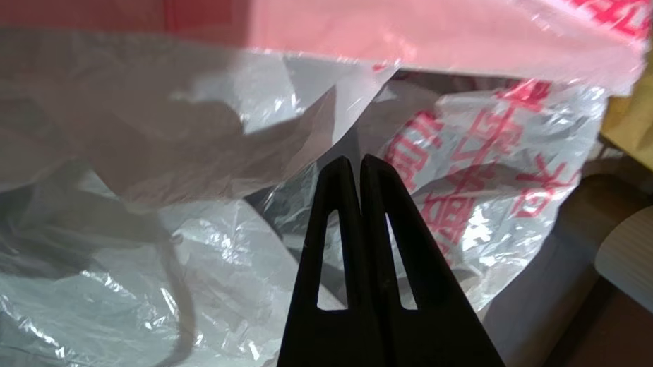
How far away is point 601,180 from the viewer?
2.630 feet

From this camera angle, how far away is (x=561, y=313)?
40.74 inches

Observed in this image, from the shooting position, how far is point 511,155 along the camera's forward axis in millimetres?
193

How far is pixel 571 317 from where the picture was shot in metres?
1.058

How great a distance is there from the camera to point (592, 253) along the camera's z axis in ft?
2.440

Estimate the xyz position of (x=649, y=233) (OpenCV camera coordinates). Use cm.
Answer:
(48.6, 7.5, 69.5)

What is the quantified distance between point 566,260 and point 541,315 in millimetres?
168

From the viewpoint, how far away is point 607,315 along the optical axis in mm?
997

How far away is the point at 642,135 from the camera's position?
631mm

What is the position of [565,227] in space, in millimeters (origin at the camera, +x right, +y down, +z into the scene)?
(410, 76, 792)

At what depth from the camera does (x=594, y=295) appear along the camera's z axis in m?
1.018

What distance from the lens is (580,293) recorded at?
1.017 m

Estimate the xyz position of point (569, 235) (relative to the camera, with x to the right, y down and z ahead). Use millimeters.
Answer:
(413, 89, 783)
